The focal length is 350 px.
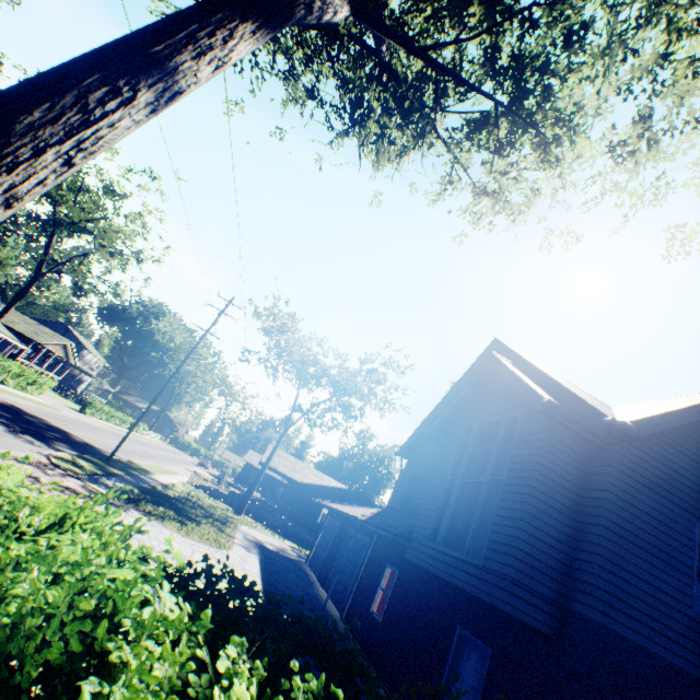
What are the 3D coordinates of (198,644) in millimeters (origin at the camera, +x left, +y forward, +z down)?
(868, 2006, 1689)

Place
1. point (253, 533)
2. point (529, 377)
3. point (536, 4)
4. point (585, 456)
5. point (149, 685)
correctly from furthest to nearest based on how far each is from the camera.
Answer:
point (253, 533), point (529, 377), point (585, 456), point (536, 4), point (149, 685)

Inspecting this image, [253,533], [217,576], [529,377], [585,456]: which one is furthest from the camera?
[253,533]

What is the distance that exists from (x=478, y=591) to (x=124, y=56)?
882 cm

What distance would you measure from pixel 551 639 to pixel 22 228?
107631 millimetres

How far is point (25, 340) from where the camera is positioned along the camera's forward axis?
4559 centimetres

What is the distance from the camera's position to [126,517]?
1159 centimetres

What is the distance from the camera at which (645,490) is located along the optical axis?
6.89m

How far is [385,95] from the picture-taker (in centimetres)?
991

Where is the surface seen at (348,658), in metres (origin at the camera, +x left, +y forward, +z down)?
(0.01, 2.50, 2.21)

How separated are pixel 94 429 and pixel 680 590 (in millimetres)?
38535

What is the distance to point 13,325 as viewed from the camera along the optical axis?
41844 millimetres

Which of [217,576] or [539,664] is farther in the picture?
[539,664]

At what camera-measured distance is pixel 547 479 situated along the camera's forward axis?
23.0ft

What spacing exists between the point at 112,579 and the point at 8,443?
14.8 meters

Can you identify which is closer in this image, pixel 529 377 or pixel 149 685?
pixel 149 685

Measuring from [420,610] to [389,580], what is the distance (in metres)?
5.15

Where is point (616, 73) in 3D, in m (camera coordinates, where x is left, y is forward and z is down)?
(-5.13, 6.75, -5.32)

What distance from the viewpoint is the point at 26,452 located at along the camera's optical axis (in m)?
12.8

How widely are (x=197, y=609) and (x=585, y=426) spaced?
7.15 meters

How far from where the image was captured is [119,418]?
4981 cm

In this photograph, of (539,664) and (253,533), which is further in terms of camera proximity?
(253,533)

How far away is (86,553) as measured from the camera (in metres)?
1.82
